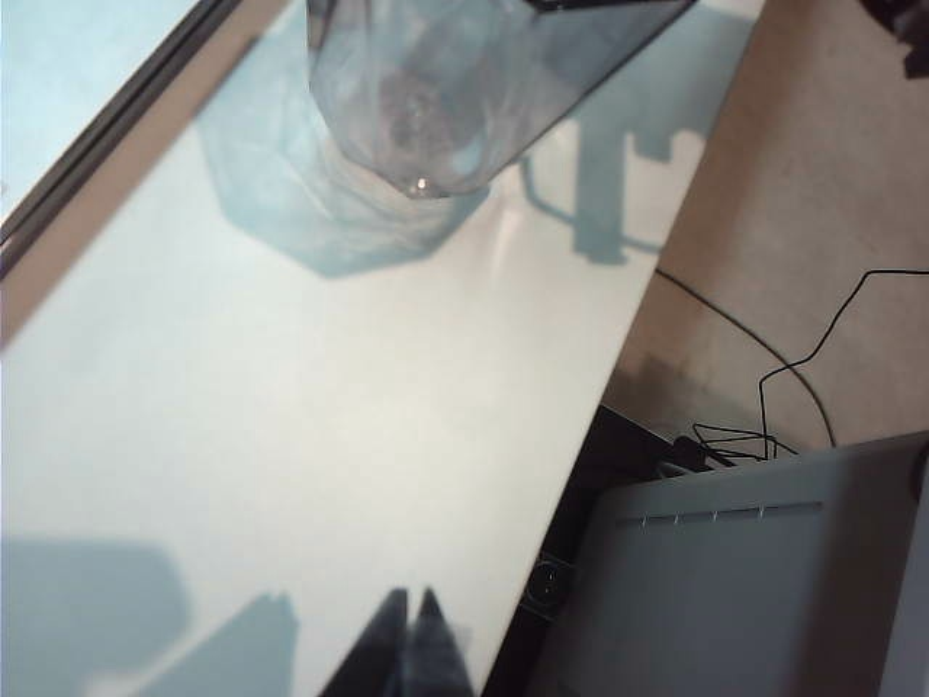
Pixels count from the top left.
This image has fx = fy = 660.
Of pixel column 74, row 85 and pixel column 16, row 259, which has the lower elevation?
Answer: pixel column 16, row 259
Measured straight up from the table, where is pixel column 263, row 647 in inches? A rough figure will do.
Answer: roughly 0 in
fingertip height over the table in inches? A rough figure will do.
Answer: roughly 4 in
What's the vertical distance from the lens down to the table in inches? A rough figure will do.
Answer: roughly 8 in
